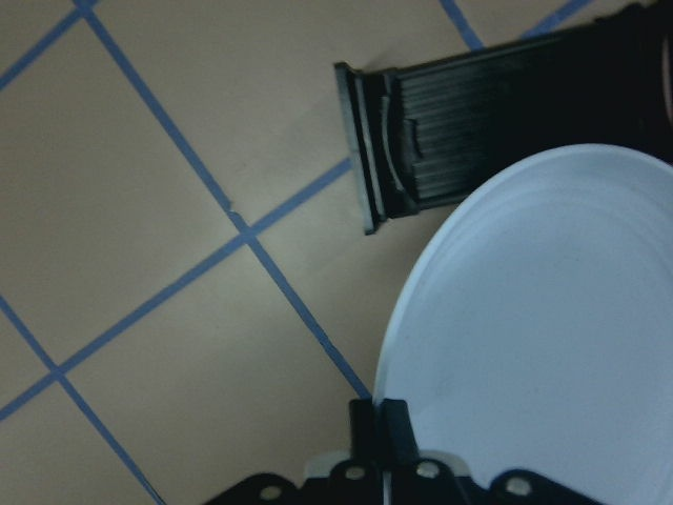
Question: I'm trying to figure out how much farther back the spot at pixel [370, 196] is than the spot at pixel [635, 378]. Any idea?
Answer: The spot at pixel [370, 196] sits 13.4 centimeters further back.

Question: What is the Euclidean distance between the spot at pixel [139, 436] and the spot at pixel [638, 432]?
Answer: I get 43.2 centimeters.

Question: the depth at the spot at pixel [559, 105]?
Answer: 34.7 centimeters or so.

